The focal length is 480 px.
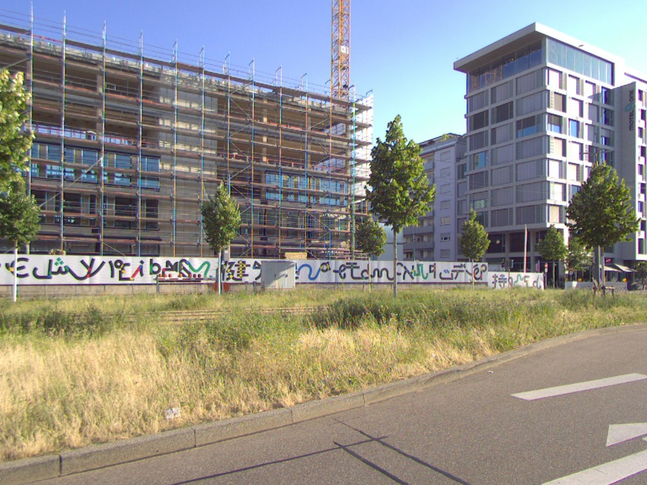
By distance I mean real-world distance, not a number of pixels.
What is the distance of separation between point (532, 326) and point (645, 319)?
523 cm

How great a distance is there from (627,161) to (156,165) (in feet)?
235

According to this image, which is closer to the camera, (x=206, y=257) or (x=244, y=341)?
(x=244, y=341)

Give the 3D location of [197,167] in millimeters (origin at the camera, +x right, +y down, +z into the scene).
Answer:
(-12415, -7070, 46434)

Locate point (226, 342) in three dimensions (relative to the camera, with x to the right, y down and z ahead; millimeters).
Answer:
(-1555, 1542, 7494)

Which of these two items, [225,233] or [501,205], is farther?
[501,205]

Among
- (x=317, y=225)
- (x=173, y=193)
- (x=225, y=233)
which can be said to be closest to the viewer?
(x=225, y=233)

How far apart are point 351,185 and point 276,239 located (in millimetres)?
10599

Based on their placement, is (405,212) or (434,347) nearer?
(434,347)

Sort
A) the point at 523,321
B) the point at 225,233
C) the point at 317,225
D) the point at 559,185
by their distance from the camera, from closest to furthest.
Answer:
the point at 523,321 < the point at 225,233 < the point at 317,225 < the point at 559,185

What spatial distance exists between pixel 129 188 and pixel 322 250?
2108 centimetres

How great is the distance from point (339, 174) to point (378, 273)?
1421cm

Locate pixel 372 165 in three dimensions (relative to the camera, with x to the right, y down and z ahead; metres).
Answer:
(1.30, -1.99, 13.03)

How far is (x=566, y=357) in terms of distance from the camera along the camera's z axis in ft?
26.3

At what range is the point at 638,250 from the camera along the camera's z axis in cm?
7750

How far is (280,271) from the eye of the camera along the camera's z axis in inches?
1193

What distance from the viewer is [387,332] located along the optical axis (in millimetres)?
9079

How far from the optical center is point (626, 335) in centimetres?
1084

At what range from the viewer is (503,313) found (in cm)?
1061

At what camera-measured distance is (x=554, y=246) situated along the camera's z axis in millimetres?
42278

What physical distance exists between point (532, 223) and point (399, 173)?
6299 centimetres

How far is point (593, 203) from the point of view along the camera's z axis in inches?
716

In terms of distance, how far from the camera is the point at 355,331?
885 centimetres
